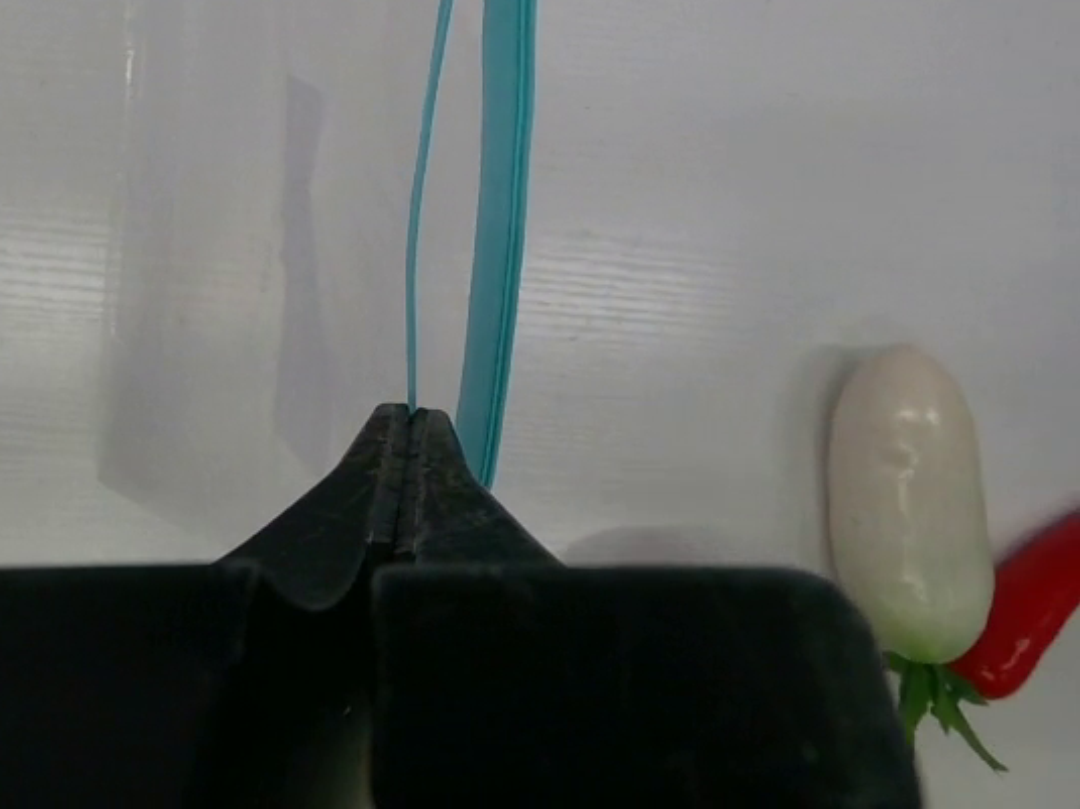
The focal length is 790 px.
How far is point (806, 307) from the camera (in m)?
0.34
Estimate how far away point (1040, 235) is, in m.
0.37
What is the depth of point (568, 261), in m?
0.32
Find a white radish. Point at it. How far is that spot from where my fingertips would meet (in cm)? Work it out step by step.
Where the fingertips would meet: at (412, 422), depth ≈ 14.9 cm
White radish: at (907, 501), depth ≈ 30.7 cm
Ahead = object depth - fingertip depth = 30.7 - 14.9 = 15.8 cm
Right of the fingertips ≈ 18.7 cm
Down from the fingertips ≈ 4.8 cm
Total distance = √(ahead² + right² + down²) = √(15.8² + 18.7² + 4.8²) = 24.9 cm
